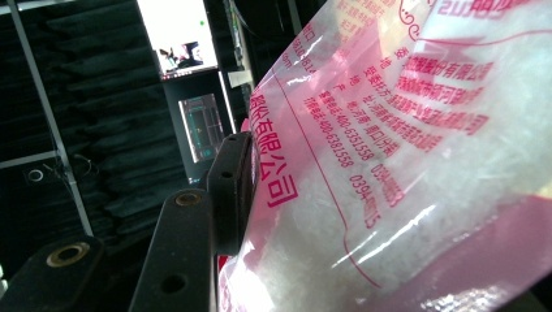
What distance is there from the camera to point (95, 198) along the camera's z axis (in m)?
1.951

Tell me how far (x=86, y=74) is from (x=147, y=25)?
649mm

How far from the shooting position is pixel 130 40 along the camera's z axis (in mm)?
1770

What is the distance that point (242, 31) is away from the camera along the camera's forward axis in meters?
1.089

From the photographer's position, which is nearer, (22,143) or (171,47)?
(171,47)

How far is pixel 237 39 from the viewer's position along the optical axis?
49.22 inches

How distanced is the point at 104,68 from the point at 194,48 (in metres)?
0.715

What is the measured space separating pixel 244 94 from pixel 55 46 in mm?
1302

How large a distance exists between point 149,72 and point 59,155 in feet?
2.732

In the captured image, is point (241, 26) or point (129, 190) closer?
point (241, 26)

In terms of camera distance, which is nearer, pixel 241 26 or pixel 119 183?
pixel 241 26

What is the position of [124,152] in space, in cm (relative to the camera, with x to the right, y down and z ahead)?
(-102.5, -2.4, 190.3)

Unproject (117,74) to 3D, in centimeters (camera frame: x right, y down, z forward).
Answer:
(-101.6, -52.5, 180.6)

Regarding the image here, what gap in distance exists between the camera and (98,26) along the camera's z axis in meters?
1.747

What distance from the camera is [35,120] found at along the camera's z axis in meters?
1.840

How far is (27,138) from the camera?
1858 millimetres

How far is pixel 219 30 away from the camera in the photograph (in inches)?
61.55
